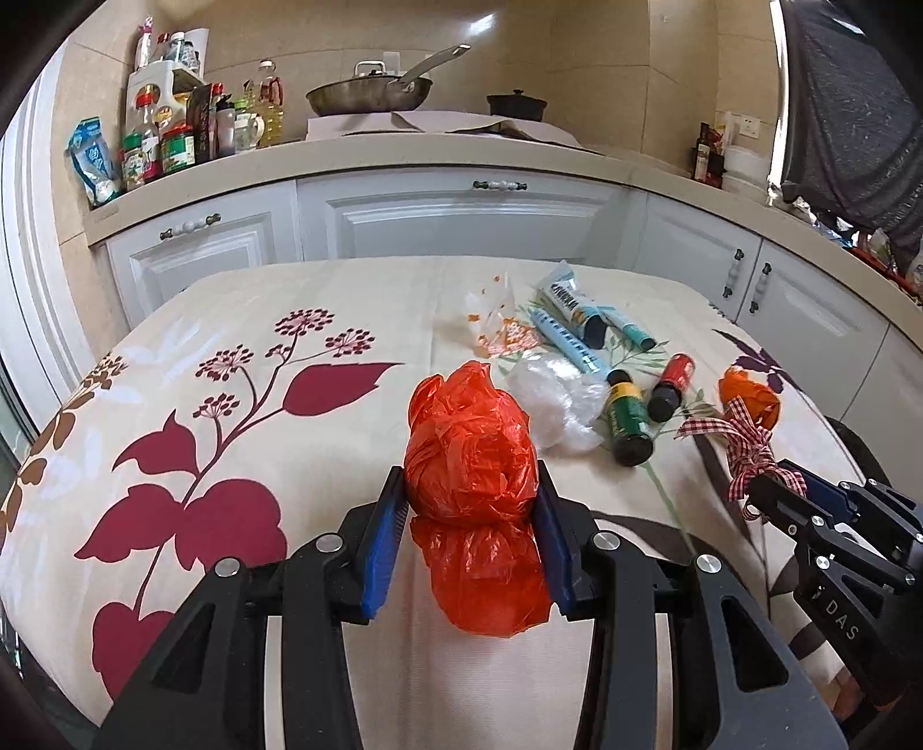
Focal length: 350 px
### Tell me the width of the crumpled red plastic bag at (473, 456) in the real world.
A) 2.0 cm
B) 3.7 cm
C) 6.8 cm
B

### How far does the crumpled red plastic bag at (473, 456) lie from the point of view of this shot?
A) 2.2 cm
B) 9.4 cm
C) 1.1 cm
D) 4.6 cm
B

